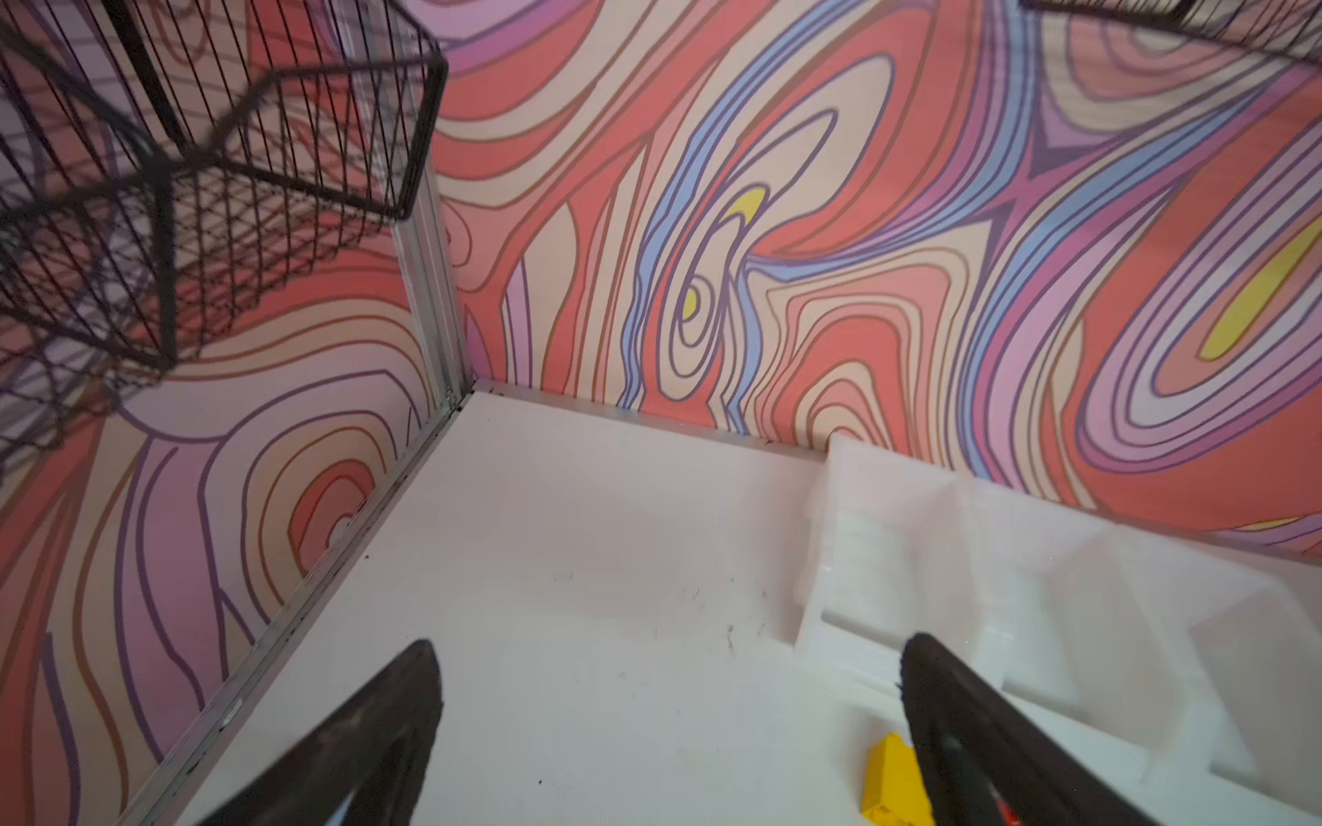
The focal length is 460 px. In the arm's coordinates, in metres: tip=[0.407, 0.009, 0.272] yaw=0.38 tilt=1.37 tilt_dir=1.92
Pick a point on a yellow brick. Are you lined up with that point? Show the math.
Yellow brick: pixel (890, 783)
Spot straight below the gripper: below the picture
Gap right in the picture ≈ 0.175 m
Gap up in the picture ≈ 0.044 m
Picture right, in the arm's axes = (cos(yaw), sin(yaw)) = (cos(0.38), sin(0.38)) = (0.929, 0.371)
Picture up, in the arm's axes = (-sin(yaw), cos(yaw)) = (-0.371, 0.929)
Move = gap right × picture right + gap up × picture up = 0.175 × (0.929, 0.371) + 0.044 × (-0.371, 0.929) = (0.146, 0.106) m
Target = tip + move = (0.407, 0.009) + (0.146, 0.106) = (0.553, 0.115) m
Length of the move = √(0.146² + 0.106²) = 0.180 m
Lined up (within 0.02 m)? 0.180 ≥ 0.02, so no
